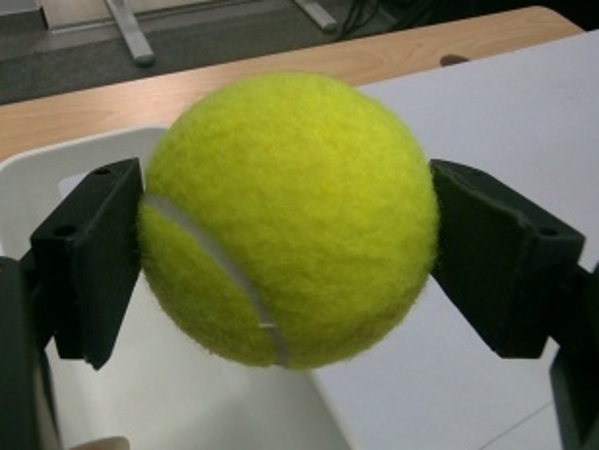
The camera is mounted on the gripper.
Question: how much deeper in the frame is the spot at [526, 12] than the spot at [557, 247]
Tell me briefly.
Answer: It's 57.1 cm farther away.

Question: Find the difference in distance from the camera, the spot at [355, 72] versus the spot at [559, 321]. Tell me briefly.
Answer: 40.3 cm, approximately.

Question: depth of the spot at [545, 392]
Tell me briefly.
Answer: It's roughly 27.5 cm from the lens.

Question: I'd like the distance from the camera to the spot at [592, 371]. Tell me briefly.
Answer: Its depth is about 6.9 cm.

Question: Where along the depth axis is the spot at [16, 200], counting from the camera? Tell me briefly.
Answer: Around 19.8 cm.

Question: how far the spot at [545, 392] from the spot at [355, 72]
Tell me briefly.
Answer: Roughly 35.5 cm in a straight line.

